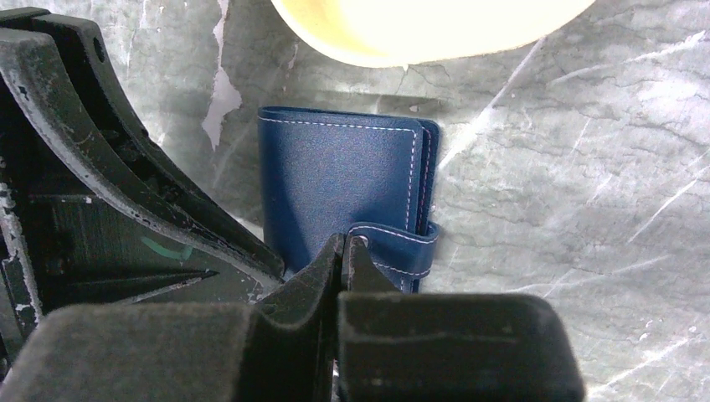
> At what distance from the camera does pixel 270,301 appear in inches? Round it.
The image puts pixel 270,301 at a depth of 3 in.
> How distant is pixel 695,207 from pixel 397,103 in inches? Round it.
A straight line from pixel 397,103 to pixel 695,207 would be 5 in long.
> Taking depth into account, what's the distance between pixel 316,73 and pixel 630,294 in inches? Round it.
The actual distance between pixel 316,73 and pixel 630,294 is close to 6 in.
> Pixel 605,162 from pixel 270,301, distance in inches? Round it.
Between pixel 605,162 and pixel 270,301, the distance is 5 in.
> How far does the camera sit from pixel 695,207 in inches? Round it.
The distance from the camera to pixel 695,207 is 5 in.
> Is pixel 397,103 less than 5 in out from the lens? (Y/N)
N
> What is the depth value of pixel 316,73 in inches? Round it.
The range from the camera to pixel 316,73 is 6 in.
